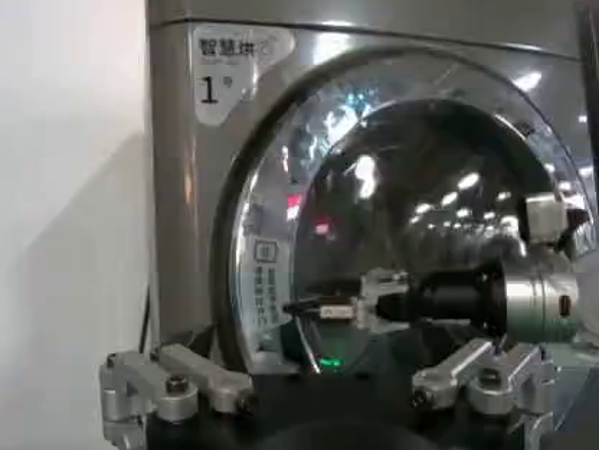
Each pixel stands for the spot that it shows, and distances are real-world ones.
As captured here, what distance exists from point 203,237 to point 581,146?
0.585m

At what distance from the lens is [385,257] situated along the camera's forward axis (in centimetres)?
63.7

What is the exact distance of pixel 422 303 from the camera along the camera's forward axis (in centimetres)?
45.9

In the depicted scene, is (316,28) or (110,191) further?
(110,191)

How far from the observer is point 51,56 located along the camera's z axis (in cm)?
124.2

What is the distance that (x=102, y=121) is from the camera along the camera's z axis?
4.164ft

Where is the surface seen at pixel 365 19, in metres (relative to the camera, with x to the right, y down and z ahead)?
(0.085, -0.267, 0.612)

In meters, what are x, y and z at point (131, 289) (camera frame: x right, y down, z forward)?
(-0.444, 0.169, 1.257)

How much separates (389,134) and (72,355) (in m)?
1.002

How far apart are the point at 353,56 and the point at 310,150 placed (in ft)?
0.448

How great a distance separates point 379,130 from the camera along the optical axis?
0.633 meters

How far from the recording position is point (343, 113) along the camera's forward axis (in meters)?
0.599

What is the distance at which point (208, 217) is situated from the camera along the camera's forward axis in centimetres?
53.7

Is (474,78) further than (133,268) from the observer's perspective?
No

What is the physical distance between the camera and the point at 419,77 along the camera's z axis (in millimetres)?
640

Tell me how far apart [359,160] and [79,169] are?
2.949ft

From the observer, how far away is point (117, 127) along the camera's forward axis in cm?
127.8

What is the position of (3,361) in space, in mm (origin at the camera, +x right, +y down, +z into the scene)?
(-719, 331, 1149)

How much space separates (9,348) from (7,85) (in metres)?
0.662

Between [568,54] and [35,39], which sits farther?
[35,39]

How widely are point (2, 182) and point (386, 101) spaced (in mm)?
1027
